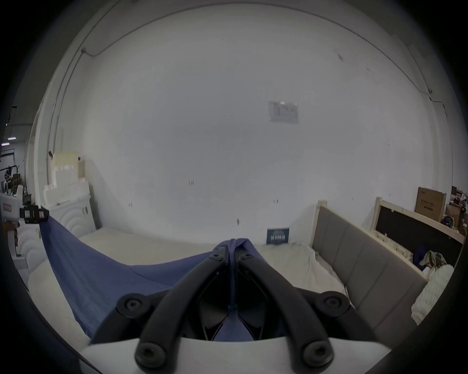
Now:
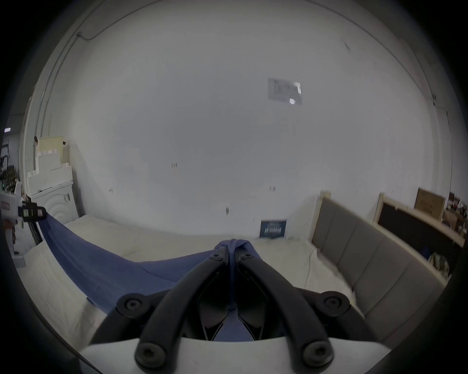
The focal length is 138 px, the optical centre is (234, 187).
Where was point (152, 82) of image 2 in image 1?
[166, 108]
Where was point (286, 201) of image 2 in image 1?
[287, 212]
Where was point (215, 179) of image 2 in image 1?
[227, 195]
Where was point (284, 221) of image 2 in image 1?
[287, 229]
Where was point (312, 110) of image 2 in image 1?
[309, 130]
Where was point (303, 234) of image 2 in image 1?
[304, 240]
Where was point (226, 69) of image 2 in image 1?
[231, 96]
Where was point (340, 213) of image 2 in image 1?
[334, 220]
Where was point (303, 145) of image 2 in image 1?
[301, 162]
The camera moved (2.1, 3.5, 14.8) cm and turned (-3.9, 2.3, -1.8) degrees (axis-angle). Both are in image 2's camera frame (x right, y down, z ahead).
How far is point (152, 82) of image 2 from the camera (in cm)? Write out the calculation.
Match in image 1: (166, 108)
Lens distortion: too large to triangulate
Depth ≈ 68.0 cm
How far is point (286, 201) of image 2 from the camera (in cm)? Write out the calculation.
Match in image 1: (287, 212)
Lens distortion: small
Corrected for the turn = (287, 212) rotated by (3.9, -2.3, 1.8) degrees = (280, 204)
Shift in x = 280 − 286 = -6 px, too small to triangulate
Depth ≈ 84.7 cm
